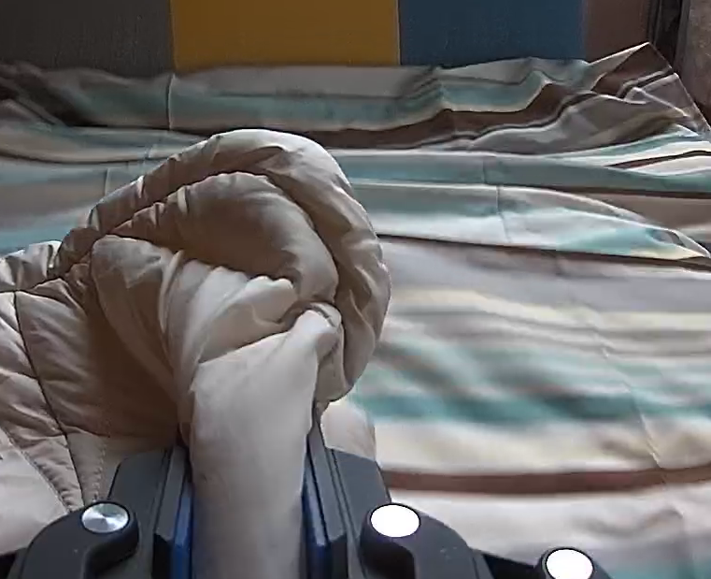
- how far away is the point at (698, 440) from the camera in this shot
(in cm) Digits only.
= 30.3
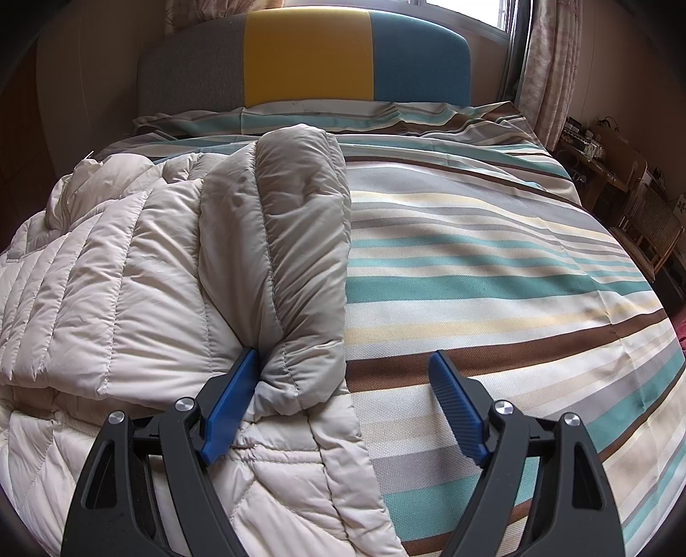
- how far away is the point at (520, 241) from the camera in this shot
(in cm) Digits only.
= 18.4
